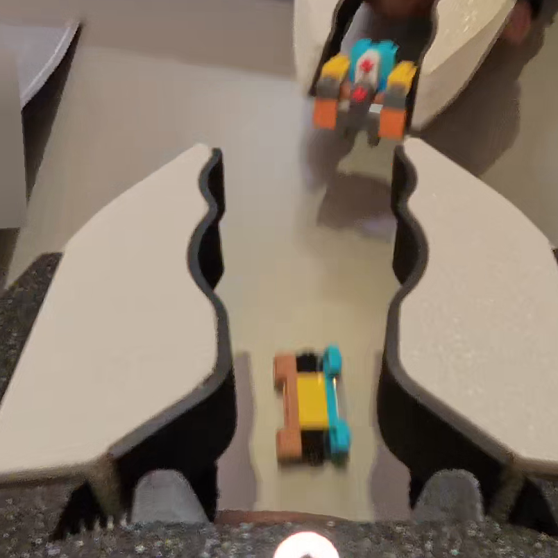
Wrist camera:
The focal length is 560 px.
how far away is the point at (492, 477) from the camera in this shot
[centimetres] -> Close to 6.8 cm.
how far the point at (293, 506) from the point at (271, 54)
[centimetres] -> Estimated: 20.8 cm.
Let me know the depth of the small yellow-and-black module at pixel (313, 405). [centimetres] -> About 18.9 cm.
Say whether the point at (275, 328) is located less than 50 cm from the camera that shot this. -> Yes
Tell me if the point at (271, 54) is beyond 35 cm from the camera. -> No
